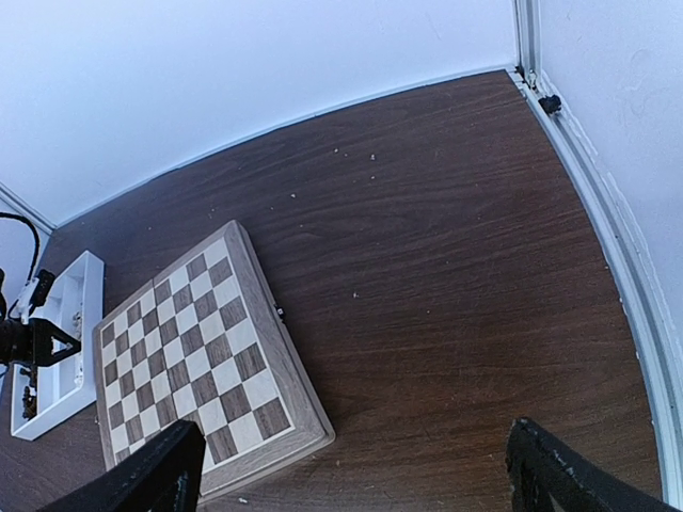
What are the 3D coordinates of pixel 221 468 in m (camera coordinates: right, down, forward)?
(-0.114, 0.197, 0.277)

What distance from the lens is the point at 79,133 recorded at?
55.9 cm

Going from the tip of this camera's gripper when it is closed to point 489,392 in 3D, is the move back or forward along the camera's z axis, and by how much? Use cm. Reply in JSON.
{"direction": "forward", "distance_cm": 17.3}

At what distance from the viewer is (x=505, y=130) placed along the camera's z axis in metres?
0.399

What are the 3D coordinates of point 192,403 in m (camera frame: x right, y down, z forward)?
(-0.156, 0.152, 0.322)

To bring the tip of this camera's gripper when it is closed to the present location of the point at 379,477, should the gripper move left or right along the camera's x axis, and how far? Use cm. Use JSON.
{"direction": "right", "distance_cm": 2.5}

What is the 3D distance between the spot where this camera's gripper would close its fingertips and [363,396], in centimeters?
22.0

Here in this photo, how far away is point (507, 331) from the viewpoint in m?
0.285

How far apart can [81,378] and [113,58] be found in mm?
502

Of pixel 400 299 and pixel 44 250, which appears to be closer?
pixel 400 299

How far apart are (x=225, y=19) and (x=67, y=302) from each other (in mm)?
563

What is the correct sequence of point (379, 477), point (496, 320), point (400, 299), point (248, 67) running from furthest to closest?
point (248, 67), point (400, 299), point (496, 320), point (379, 477)

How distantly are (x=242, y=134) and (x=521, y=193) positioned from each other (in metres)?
0.459

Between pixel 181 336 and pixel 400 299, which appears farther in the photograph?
pixel 181 336

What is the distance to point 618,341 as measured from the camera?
0.791ft

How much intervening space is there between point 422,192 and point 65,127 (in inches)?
26.96

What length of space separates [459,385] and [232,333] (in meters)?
0.224

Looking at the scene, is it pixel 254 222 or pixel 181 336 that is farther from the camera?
pixel 254 222

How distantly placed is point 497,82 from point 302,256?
36.5 centimetres

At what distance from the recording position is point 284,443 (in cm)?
27.4

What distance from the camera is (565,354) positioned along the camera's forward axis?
256 mm

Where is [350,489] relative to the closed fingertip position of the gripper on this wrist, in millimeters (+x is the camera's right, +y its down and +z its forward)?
(2, 143, 167)

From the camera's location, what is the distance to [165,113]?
0.548 metres

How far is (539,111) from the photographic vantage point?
39.8cm

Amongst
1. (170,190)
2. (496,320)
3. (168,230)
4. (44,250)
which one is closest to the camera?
(496,320)

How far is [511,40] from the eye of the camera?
0.444m

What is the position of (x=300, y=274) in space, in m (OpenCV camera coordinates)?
(-0.050, 0.023, 0.390)
